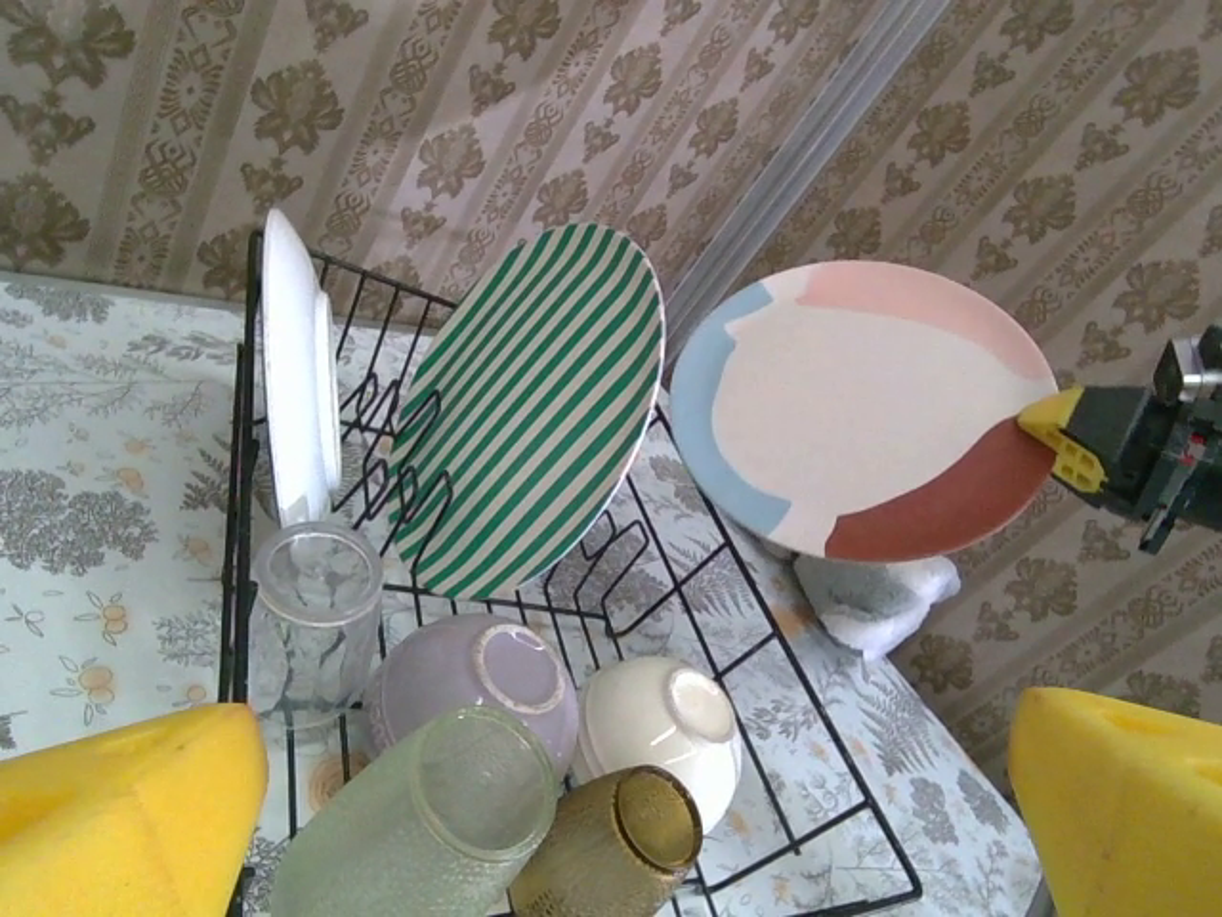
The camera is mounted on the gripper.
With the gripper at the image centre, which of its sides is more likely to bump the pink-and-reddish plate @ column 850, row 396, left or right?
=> right
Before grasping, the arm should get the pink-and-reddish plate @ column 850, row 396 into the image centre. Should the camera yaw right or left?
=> right
